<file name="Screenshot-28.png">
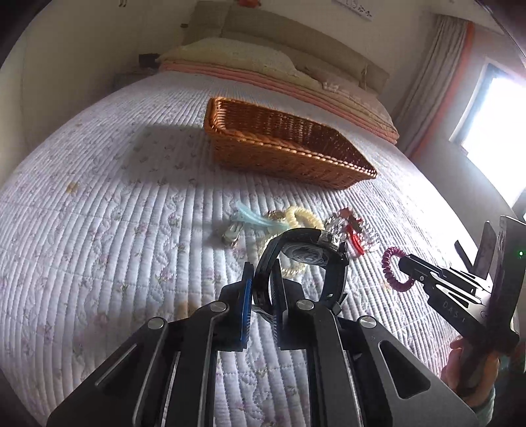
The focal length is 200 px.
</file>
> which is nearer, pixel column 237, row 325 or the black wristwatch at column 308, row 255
pixel column 237, row 325
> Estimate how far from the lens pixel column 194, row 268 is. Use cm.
16.1
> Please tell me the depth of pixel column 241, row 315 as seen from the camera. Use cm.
7.1
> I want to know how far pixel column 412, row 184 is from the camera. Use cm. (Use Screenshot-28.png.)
63.9
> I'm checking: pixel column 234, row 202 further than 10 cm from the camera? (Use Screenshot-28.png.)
Yes
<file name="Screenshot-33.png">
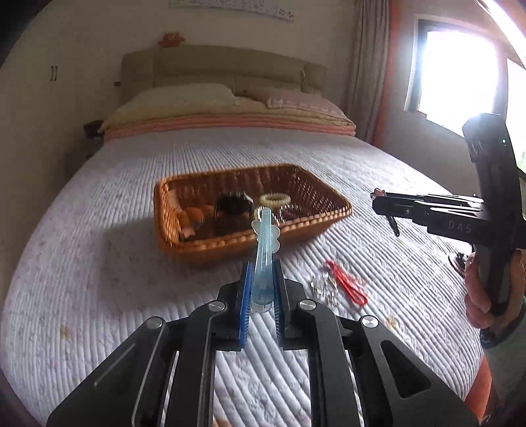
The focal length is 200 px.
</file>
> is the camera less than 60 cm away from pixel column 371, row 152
No
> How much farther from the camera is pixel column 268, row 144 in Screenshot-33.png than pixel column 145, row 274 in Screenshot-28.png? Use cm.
65.3
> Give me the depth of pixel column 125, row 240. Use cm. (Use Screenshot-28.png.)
15.3
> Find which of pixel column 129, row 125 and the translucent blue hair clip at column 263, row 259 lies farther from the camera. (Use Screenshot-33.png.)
pixel column 129, row 125
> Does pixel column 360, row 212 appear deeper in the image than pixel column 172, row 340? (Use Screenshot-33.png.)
Yes
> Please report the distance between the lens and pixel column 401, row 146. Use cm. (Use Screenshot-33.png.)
148.0
